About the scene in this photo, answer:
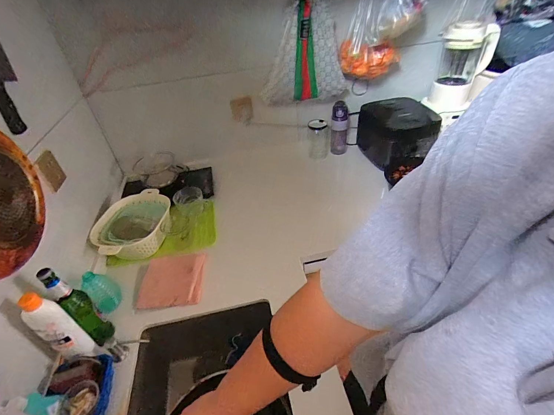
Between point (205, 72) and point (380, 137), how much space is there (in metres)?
0.804

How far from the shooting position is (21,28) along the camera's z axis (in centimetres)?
89.1

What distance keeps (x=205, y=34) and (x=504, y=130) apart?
1056mm

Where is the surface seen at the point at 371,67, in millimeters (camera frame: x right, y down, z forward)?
(383, -570, 1190)

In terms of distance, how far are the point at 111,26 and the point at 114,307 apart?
876mm

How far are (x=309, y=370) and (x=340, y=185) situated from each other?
4.213 ft

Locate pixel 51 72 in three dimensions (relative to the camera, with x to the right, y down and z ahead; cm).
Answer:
(-75.8, -45.4, 98.1)

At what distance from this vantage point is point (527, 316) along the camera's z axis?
7.75 inches

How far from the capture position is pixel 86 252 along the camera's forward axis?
2.892ft

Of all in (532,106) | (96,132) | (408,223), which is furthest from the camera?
(96,132)

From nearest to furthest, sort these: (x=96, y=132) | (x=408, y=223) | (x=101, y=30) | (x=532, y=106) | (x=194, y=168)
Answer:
(x=532, y=106)
(x=408, y=223)
(x=101, y=30)
(x=96, y=132)
(x=194, y=168)

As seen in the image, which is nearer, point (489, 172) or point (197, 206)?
point (489, 172)

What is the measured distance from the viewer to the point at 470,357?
239 millimetres

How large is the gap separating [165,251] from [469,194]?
89.9 cm

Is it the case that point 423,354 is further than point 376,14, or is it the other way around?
point 376,14

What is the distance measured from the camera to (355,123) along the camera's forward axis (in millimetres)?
1369

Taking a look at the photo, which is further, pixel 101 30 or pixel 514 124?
pixel 101 30

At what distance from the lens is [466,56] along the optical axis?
1.182 metres

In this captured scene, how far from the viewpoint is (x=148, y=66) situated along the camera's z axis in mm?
1092

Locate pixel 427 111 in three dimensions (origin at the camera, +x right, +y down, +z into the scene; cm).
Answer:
(64.2, -40.9, 124.4)

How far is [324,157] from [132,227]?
34.89 inches

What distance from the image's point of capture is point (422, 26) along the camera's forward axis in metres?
1.136

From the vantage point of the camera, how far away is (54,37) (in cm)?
94.1
